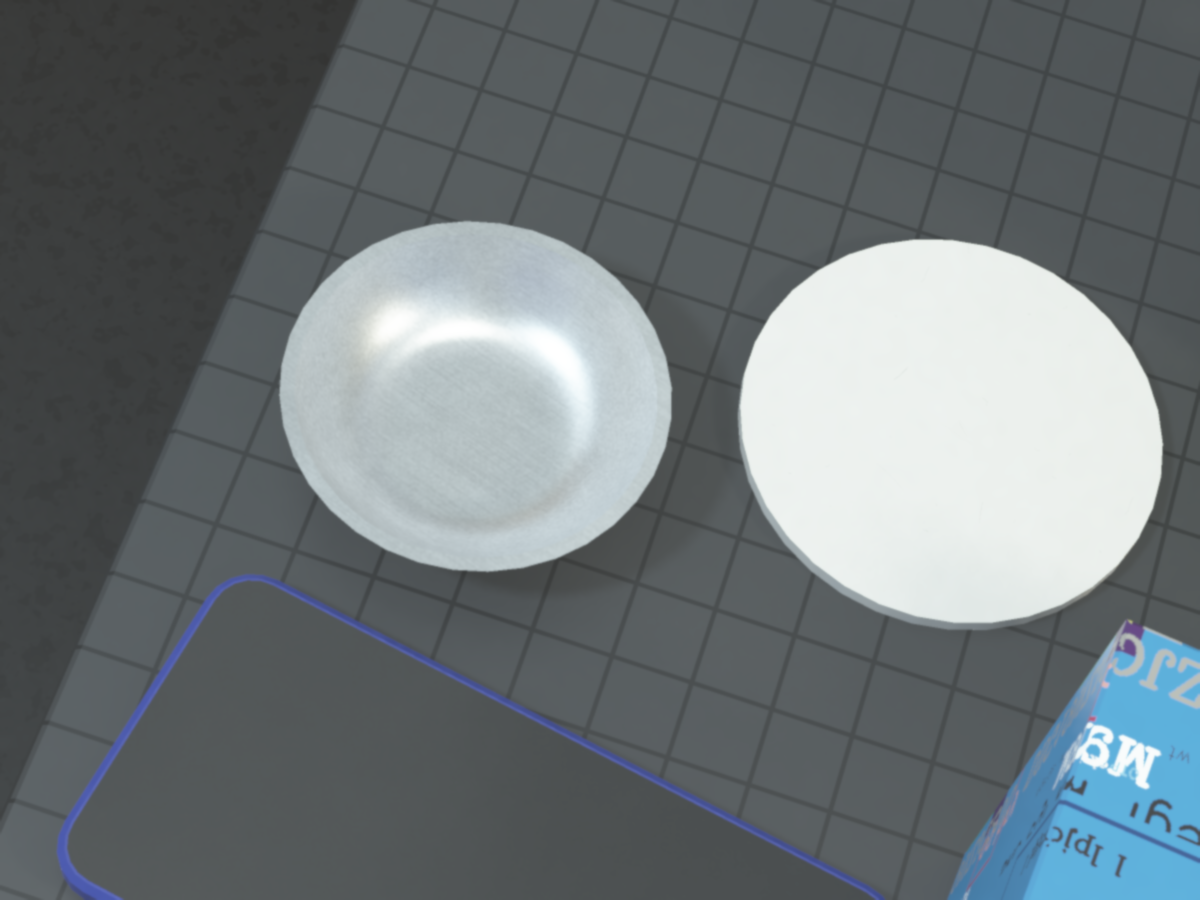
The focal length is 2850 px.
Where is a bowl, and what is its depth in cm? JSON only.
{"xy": [475, 396], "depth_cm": 60.5}
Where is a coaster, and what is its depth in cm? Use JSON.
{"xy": [949, 434], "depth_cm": 61.2}
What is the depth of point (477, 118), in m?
0.640
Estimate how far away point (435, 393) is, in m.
0.604
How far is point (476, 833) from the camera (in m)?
0.558
